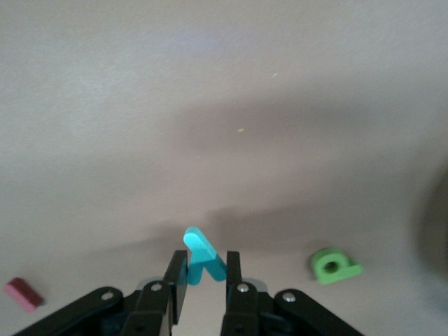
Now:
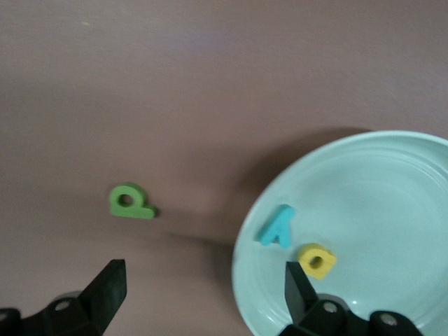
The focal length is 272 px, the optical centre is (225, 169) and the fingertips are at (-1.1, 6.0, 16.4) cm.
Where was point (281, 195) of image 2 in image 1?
out of view
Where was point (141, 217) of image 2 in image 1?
[350, 275]
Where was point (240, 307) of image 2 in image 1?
out of view
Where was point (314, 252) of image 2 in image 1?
out of view
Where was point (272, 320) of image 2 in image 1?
out of view
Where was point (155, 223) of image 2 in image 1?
[365, 275]
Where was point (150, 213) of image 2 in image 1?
[358, 269]
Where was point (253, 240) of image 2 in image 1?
out of view
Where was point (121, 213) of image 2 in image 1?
[331, 279]
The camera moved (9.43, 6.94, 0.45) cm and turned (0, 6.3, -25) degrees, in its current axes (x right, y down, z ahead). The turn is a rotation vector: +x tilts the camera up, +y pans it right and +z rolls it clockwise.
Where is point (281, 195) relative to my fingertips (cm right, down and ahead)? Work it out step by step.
In image 1: out of view, so can't triangulate
Depth: about 19.4 cm
Right of the camera = (x - centre x) * depth / focal length = (281 - 225) * 19.4 / 272 = 4.0 cm
Down from the camera = (y - centre y) * depth / focal length = (195 - 169) * 19.4 / 272 = 1.9 cm
From the fingertips = (right, down, depth) - fingertips = (4.0, 1.9, 19.4) - (-1.1, 6.0, 16.4) = (5.1, -4.1, 3.0) cm
Between the fingers? no
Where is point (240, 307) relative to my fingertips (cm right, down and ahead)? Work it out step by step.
In image 1: out of view, so can't triangulate
Depth: about 19.6 cm
Right of the camera: about 1.1 cm
Down from the camera: about 10.1 cm
From the fingertips = (right, down, depth) - fingertips = (1.1, 10.1, 19.6) - (-1.1, 6.0, 16.4) = (2.2, 4.1, 3.2) cm
Between the fingers? no
